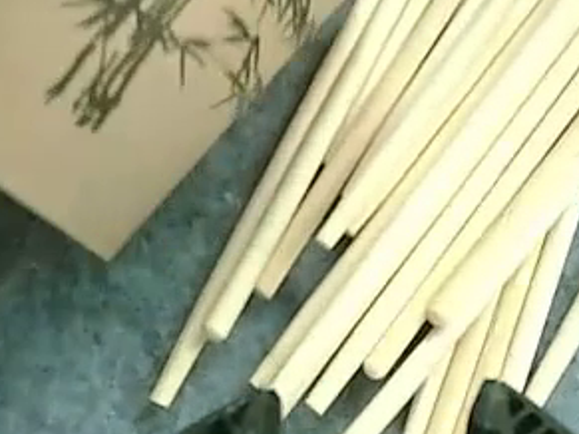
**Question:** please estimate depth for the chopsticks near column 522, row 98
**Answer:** 21.0 centimeters.

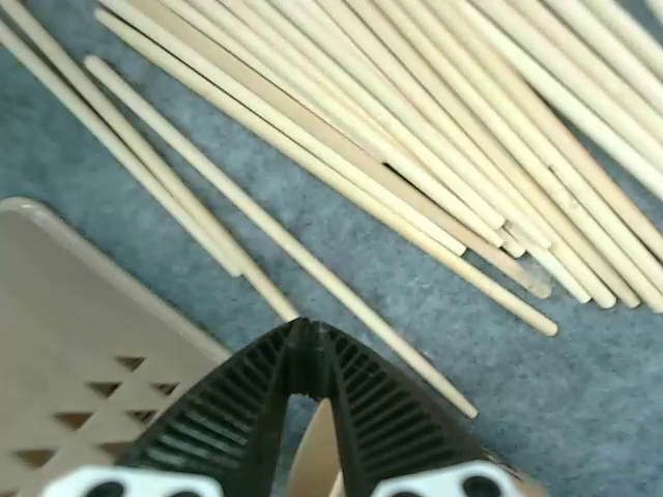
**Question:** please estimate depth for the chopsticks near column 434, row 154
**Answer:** 15.5 centimeters.

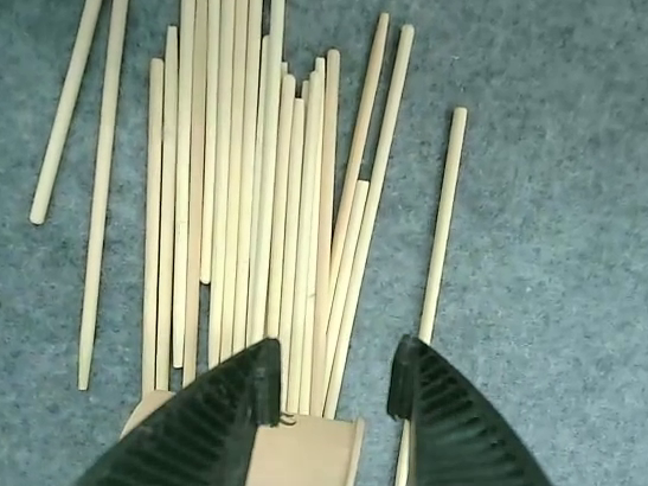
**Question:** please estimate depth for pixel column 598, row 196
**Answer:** 25.0 centimeters.

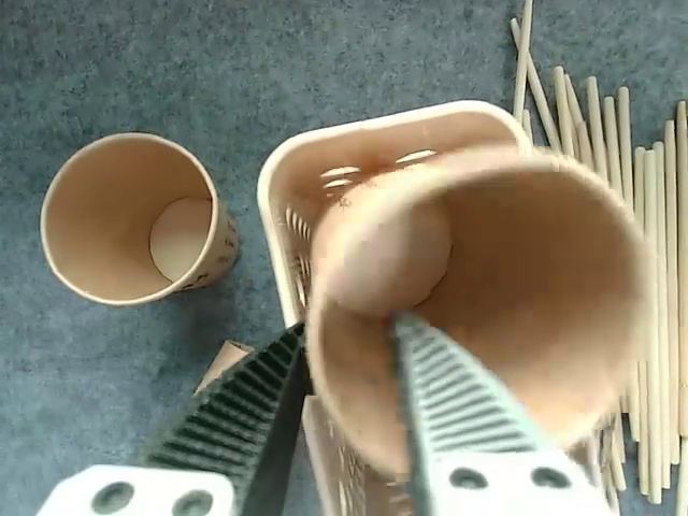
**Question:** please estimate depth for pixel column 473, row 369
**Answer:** 10.3 centimeters.

